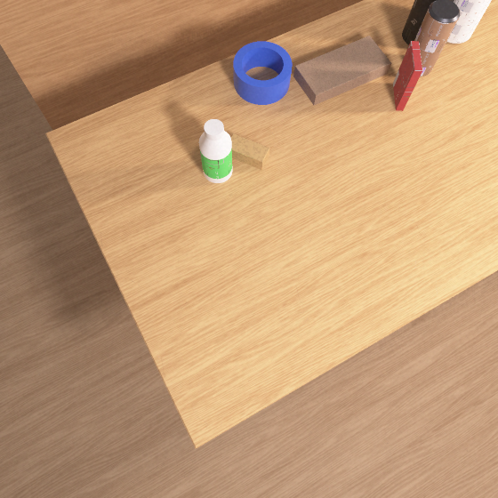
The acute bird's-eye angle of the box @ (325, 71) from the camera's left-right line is 28 deg.
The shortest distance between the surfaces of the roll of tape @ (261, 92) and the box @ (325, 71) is 9mm.
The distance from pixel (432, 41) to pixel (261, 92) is 312mm.
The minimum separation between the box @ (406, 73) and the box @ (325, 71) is 24mm.
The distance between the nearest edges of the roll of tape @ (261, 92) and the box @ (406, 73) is 198mm.
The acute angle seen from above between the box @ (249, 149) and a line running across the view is 24 deg.
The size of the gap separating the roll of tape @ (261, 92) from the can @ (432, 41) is 228mm.
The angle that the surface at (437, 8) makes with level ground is 2 deg.
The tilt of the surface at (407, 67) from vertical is 0 deg.
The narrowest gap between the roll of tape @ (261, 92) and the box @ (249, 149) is 92mm.
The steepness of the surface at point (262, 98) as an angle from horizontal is 90 deg.
